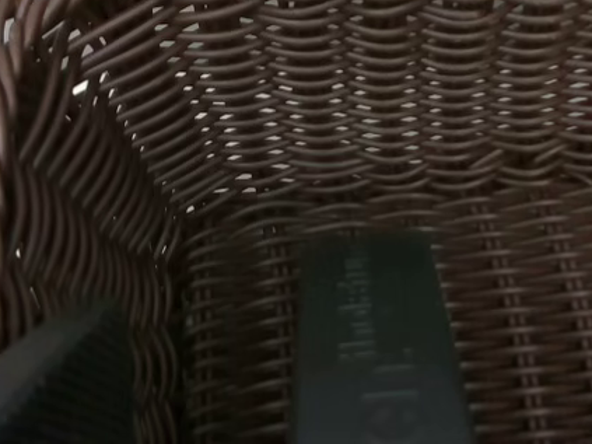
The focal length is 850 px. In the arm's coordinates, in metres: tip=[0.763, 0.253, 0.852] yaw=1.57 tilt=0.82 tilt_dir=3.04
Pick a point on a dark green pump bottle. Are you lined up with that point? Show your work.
Dark green pump bottle: at (368, 339)
Going straight down, the gripper lands at: (364, 361)
Error right in the image ≈ 0.002 m
Error up in the image ≈ 0.005 m
Image right, in the arm's axes = (cos(yaw), sin(yaw)) = (cos(1.57), sin(1.57)) = (0.001, 1.000)
Image up, in the arm's axes = (-sin(yaw), cos(yaw)) = (-1.000, 0.001)
Move = error right · image right + error up · image up = 0.002 · (0.001, 1.000) + 0.005 · (-1.000, 0.001) = (-0.005, 0.002) m
Goal = tip + move = (0.763, 0.253) + (-0.005, 0.002) = (0.758, 0.255) m
Length of the move = √((-0.005)² + 0.002²) = 0.005 m
Lined up (within 0.02 m)? 0.005 < 0.02, so yes
